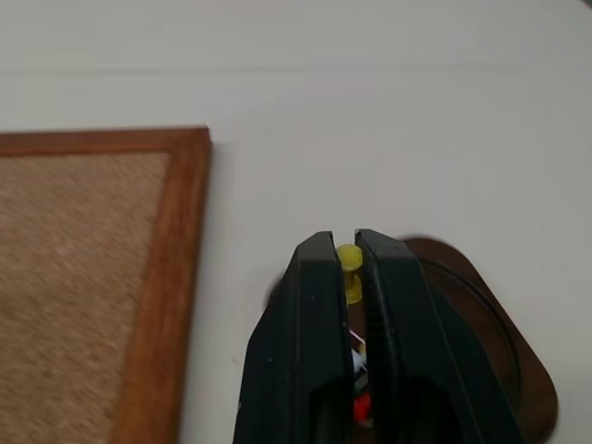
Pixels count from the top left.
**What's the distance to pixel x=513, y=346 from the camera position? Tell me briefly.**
Looks like 155 mm.

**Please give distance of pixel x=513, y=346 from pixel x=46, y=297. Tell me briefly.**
Approximately 178 mm.

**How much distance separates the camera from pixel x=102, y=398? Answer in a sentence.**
It's roughly 147 mm from the lens.

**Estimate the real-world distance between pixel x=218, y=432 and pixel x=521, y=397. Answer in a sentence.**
It comes to 101 mm.

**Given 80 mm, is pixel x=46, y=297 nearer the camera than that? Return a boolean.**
false

